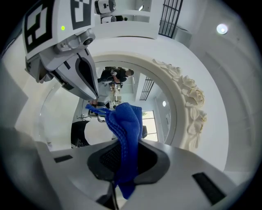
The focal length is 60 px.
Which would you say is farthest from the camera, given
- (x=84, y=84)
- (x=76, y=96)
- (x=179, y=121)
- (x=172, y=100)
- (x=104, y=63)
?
(x=76, y=96)

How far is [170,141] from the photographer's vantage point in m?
0.116

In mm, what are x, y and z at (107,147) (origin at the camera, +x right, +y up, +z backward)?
(-29, -50, -65)

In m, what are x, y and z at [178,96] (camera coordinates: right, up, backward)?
(0.128, 0.028, -0.140)

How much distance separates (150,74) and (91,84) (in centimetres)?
20.8

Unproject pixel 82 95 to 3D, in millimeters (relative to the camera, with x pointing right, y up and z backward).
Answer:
(-93, 22, -101)

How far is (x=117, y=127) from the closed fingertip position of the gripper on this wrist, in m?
0.026

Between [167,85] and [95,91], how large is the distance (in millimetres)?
206

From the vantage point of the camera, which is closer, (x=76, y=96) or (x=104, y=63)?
(x=104, y=63)

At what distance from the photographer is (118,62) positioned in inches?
9.75

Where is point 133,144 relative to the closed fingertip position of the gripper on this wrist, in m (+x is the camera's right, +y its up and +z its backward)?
(0.011, 0.000, 0.027)

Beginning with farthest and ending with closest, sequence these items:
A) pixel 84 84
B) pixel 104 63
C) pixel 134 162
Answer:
1. pixel 104 63
2. pixel 84 84
3. pixel 134 162

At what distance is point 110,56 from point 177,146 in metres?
0.379

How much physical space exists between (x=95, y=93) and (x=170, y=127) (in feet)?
0.674

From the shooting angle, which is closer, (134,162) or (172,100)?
(134,162)

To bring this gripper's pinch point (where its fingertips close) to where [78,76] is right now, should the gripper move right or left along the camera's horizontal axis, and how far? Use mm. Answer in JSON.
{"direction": "left", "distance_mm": 80}

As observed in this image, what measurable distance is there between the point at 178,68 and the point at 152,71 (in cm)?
9.0

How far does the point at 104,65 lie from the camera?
0.878 ft

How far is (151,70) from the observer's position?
0.675ft

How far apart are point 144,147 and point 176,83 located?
0.185 meters

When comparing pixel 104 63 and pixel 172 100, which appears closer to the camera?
pixel 172 100

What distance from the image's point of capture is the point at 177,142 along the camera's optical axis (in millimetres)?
94

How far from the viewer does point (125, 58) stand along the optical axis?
0.741ft

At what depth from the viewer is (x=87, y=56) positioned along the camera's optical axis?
3.60 inches

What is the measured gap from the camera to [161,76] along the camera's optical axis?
0.609 feet

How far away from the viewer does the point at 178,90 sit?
0.465 ft

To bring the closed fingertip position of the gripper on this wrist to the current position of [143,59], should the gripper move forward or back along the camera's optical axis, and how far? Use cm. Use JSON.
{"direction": "forward", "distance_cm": 9.3}
